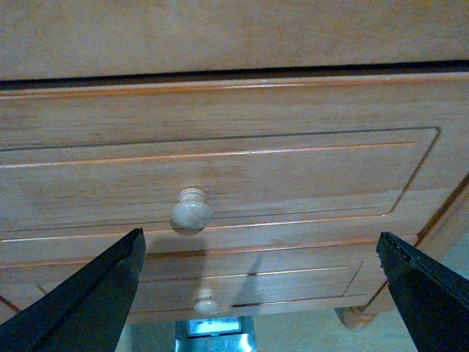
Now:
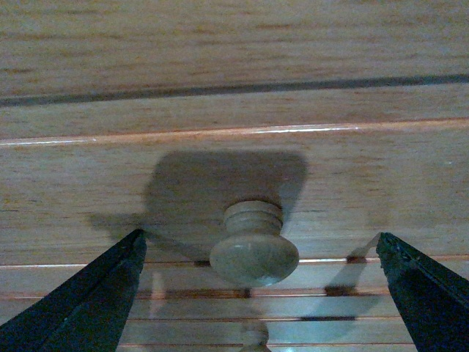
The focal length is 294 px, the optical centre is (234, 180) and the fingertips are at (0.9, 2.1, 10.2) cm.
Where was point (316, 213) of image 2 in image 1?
[223, 194]
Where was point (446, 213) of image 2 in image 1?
[287, 193]
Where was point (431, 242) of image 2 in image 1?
[288, 210]
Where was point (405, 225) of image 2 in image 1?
[270, 200]
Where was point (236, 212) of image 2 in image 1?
[184, 193]
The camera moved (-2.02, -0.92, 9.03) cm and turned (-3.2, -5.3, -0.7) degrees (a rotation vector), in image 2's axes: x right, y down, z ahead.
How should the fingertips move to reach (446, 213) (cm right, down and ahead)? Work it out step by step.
Same point in image 1: (287, 193)
Lens distortion: small
Corrected for the turn = (287, 193) rotated by (3.2, 5.3, 0.7) degrees = (316, 177)
Shift in x = 316 − 446 = -130 px
Pixels from centre = 316 − 234 = 82 px
Depth = (focal length × move right − pixels from centre × move ahead) / shift = (294 × (-2.02) − 82 × 9.03) / (-130) = (-593.88 − 740.46) / (-130) = -1334.34 / (-130) = 10.3 cm
Right of the camera ≈ 7.6 cm
Down from the camera ≈ 1.2 cm
From the fingertips = (right, down, depth) − fingertips = (7.6, 1.2, 10.3) − (0.9, 2.1, 10.2) = (6.7, -0.9, 0.1) cm
Between the fingers? no
